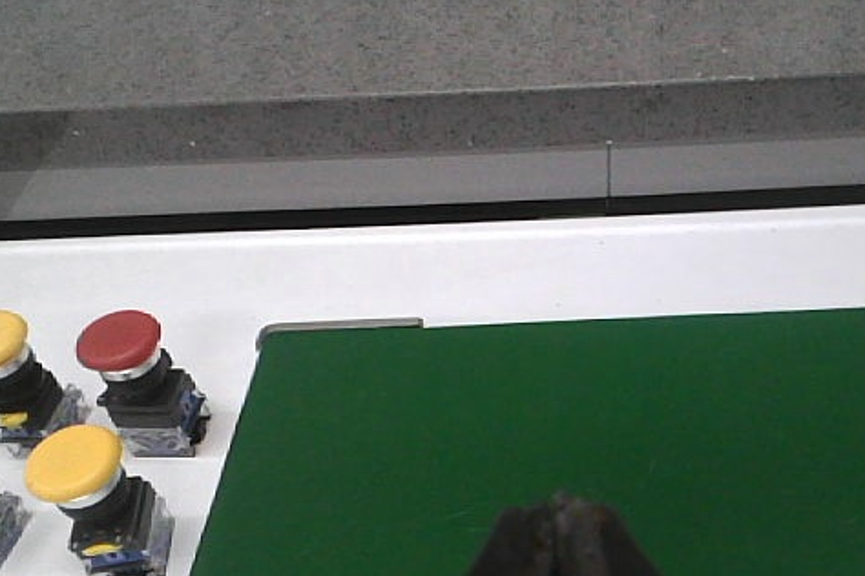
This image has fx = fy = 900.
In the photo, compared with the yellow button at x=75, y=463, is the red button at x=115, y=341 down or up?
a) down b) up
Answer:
b
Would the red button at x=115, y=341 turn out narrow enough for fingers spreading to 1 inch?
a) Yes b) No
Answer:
b
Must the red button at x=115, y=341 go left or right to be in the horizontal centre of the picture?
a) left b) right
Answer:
b
